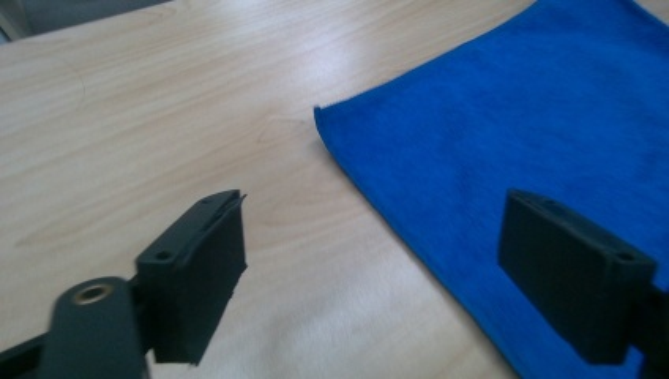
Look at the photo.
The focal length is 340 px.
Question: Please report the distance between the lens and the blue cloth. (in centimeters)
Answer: 23.1 centimeters

